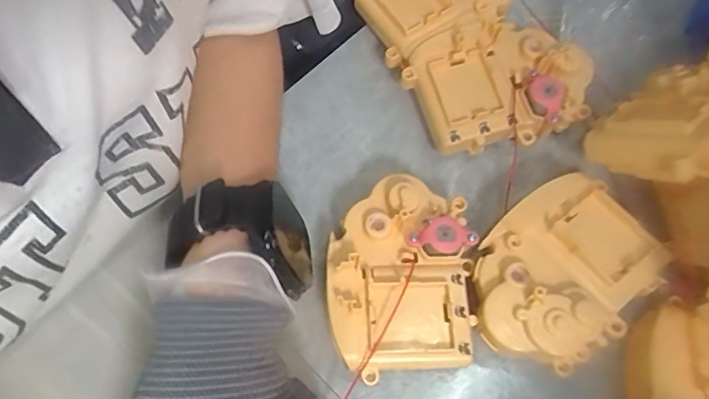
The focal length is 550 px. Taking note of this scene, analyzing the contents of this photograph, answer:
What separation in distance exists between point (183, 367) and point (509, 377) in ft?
0.542

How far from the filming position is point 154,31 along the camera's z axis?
21.6cm

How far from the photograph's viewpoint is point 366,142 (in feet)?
1.087

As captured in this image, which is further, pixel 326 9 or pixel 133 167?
pixel 326 9

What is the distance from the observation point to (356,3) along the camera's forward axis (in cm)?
34.9

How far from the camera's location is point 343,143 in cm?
33.0

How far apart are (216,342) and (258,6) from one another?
0.161 metres

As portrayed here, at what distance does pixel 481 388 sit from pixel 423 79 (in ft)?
0.555

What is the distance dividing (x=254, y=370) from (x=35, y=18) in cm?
14.4

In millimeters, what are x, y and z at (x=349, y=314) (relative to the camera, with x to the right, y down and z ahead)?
(-3, 55, 261)

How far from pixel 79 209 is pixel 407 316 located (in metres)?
0.155

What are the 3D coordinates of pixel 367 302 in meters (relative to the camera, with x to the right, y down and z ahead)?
(0.006, 0.049, 0.262)

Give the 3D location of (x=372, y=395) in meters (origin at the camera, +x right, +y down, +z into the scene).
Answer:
(0.009, 0.099, 0.277)

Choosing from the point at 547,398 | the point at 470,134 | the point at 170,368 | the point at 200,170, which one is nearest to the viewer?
the point at 170,368

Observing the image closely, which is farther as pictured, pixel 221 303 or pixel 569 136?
pixel 569 136

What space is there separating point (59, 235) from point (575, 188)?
0.822ft

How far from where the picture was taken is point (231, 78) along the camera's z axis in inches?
10.67

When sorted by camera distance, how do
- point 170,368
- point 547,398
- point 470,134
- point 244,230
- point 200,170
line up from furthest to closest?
point 470,134, point 547,398, point 200,170, point 244,230, point 170,368

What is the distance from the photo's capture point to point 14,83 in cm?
18.7

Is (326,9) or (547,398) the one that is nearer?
(547,398)

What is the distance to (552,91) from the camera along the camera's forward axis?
11.78 inches

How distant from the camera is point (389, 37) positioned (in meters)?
0.337

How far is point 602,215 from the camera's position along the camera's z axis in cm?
28.3
